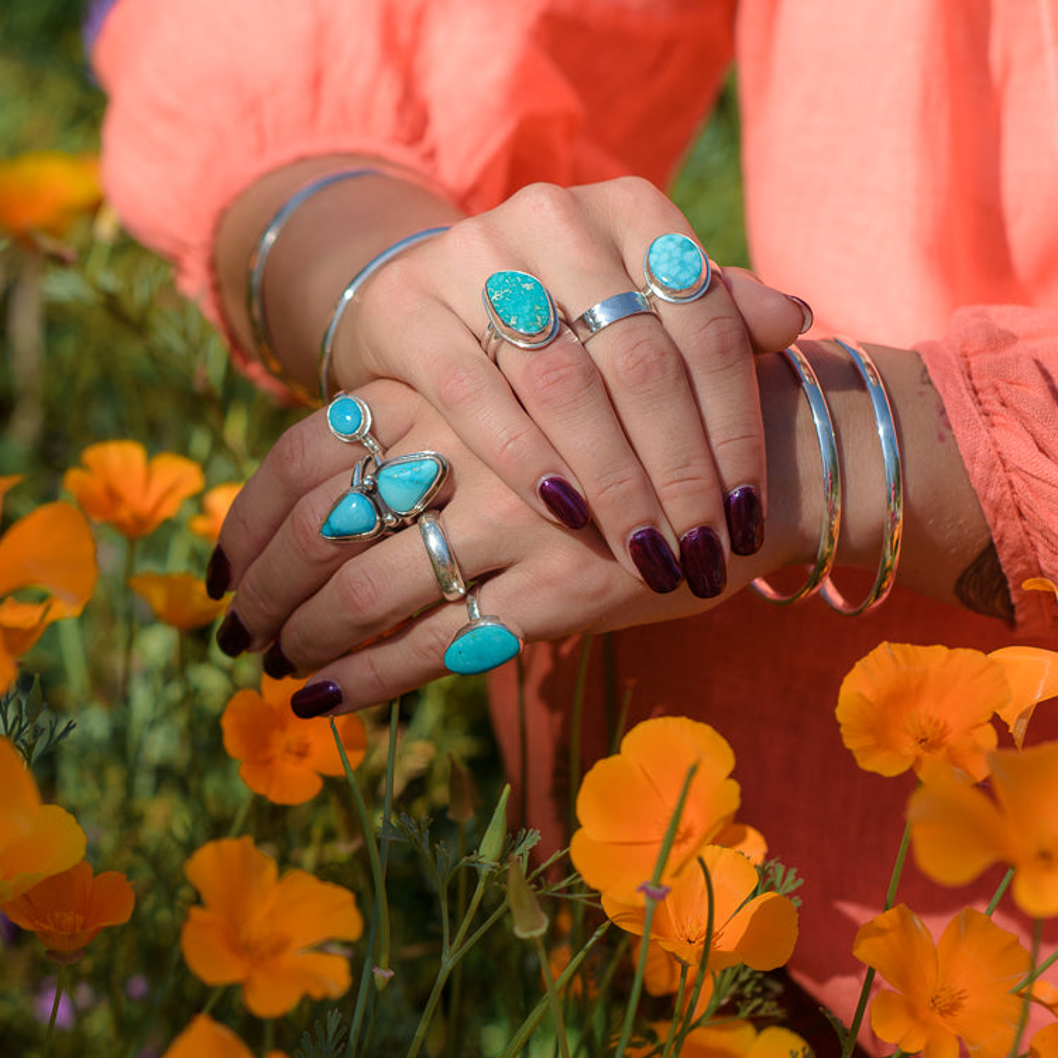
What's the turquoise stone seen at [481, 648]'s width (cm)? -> It measures about 1.2cm.
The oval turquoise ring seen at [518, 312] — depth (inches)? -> The camera is 14.9in from the oval turquoise ring seen at [518, 312].
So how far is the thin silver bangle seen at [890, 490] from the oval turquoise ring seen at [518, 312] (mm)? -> It comes to 102mm.
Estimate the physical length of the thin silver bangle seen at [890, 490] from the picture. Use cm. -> Approximately 6.2cm.
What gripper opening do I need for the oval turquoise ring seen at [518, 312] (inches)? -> Close to 0.7in.
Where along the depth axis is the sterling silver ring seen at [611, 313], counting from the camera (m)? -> Estimated at 0.380m.
